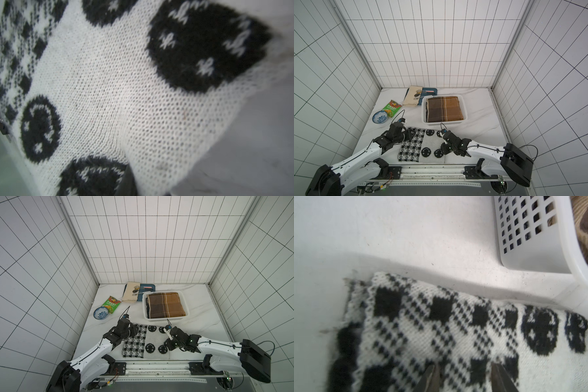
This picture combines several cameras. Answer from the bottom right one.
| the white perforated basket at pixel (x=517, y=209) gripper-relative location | right by 6.3 cm, up by 8.2 cm, forward by 11.0 cm |
